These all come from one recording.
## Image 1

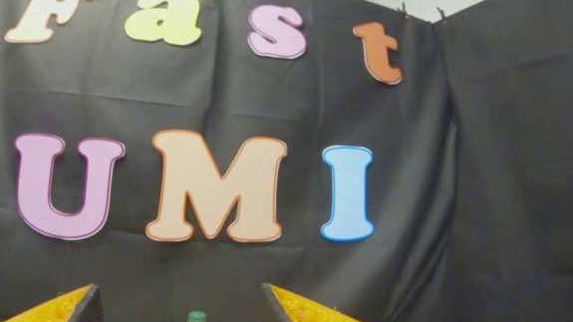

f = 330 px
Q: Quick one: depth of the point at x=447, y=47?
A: Approx. 42 inches
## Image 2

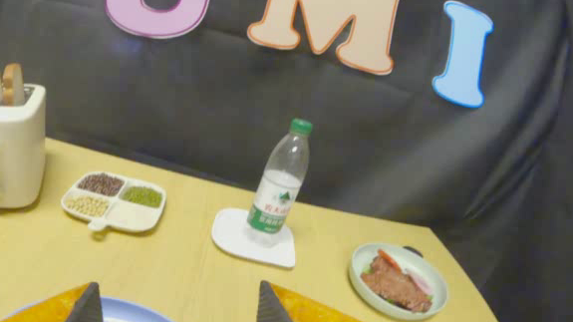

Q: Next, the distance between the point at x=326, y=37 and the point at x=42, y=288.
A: Approx. 28 inches
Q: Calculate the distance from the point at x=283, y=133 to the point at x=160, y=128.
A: Approx. 11 inches
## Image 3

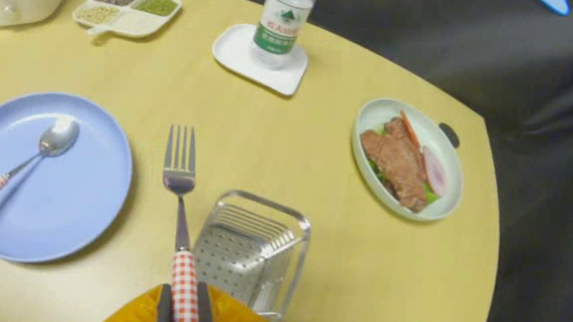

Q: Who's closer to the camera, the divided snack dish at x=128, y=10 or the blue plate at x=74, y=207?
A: The blue plate
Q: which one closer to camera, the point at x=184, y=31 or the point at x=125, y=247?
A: The point at x=125, y=247
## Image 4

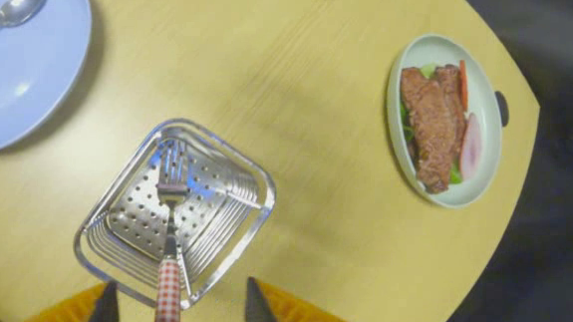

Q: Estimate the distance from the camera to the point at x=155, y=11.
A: Approx. 9 inches
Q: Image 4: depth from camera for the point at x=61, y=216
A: Approx. 8 inches
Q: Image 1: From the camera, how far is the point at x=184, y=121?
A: Approx. 31 inches
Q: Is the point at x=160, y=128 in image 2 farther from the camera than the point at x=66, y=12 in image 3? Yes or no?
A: Yes
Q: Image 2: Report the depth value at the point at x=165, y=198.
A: Approx. 20 inches
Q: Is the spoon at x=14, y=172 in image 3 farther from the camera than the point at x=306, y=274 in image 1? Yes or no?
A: No
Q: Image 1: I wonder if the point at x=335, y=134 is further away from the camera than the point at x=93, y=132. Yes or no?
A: Yes
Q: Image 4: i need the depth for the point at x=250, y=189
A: Approx. 10 inches
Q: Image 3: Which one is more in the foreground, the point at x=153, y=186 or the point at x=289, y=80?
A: The point at x=153, y=186
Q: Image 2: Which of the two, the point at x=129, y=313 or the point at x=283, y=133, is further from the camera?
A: The point at x=283, y=133
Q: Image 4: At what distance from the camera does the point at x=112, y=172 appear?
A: Approx. 9 inches
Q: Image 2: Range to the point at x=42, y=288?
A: Approx. 10 inches
